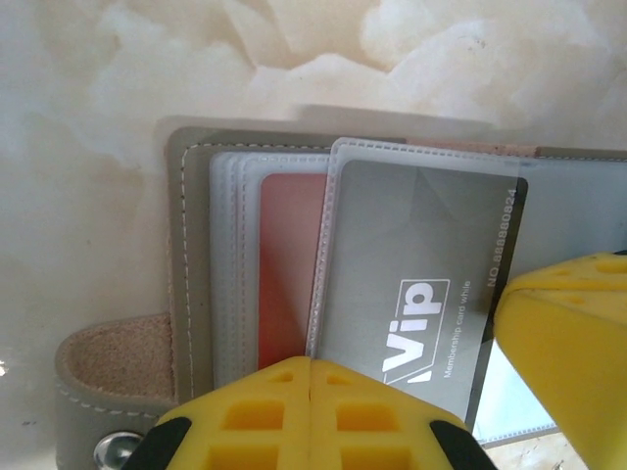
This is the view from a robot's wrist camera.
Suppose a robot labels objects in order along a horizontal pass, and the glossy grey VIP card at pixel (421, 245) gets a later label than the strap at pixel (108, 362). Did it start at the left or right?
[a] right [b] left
b
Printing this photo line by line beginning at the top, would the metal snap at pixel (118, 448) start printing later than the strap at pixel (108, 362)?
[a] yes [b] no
a
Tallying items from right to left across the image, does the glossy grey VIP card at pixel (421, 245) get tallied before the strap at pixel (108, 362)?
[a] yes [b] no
a
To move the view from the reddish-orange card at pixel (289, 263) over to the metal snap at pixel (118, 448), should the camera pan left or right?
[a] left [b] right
a
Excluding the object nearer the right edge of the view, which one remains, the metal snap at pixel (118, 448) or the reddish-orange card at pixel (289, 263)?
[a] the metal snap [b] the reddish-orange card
a
